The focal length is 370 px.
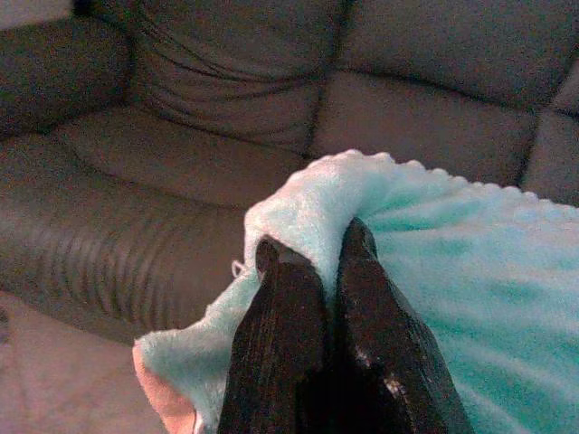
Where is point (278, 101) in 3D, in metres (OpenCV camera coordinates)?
(-0.031, -0.274, 0.871)

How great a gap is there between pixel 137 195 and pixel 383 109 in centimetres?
57.8

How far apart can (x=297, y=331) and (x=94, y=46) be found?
3.281 feet

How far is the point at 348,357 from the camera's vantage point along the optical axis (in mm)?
61

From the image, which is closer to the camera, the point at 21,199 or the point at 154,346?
the point at 154,346

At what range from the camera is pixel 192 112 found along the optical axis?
0.867 meters

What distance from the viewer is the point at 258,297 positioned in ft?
0.235

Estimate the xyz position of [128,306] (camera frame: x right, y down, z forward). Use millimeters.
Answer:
(-233, 131, 522)

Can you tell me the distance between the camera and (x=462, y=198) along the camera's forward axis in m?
0.138

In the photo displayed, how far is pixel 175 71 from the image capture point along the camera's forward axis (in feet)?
2.791

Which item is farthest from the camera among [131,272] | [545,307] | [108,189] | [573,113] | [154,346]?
[573,113]

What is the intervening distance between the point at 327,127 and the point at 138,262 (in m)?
0.555

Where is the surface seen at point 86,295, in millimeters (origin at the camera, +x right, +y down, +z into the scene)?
(-297, 115, 526)

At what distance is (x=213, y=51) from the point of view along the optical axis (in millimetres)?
835

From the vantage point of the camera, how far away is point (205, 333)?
0.277 ft

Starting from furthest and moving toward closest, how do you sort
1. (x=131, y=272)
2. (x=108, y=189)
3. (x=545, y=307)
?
1. (x=108, y=189)
2. (x=131, y=272)
3. (x=545, y=307)

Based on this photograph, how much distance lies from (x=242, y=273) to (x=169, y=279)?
457mm

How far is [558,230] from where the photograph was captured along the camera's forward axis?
13.3cm

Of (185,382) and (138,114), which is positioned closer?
(185,382)

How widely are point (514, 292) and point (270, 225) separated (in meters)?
0.073

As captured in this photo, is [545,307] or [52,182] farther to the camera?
[52,182]

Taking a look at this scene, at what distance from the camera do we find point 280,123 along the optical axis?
2.885 ft

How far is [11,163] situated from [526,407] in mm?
756
